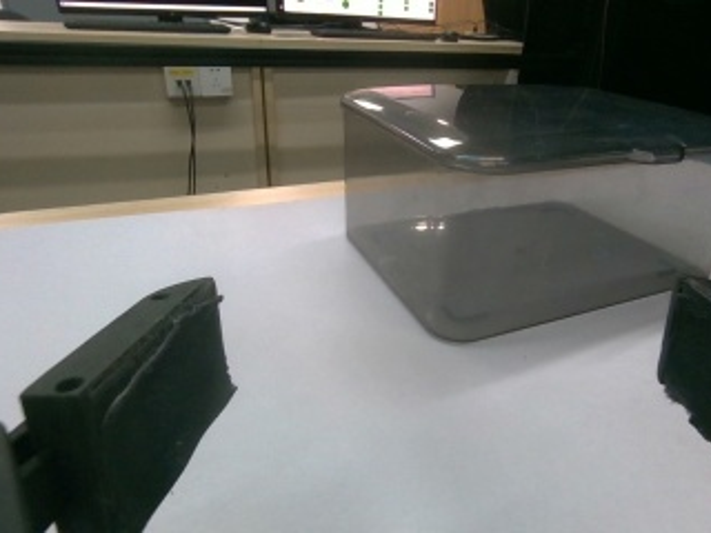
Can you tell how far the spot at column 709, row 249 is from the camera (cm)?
29.9
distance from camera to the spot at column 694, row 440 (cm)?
19.6
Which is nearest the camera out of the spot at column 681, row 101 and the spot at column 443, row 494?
spot at column 443, row 494
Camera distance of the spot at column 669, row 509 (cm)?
16.9
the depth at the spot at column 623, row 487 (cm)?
17.7
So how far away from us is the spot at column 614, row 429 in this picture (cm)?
20.2
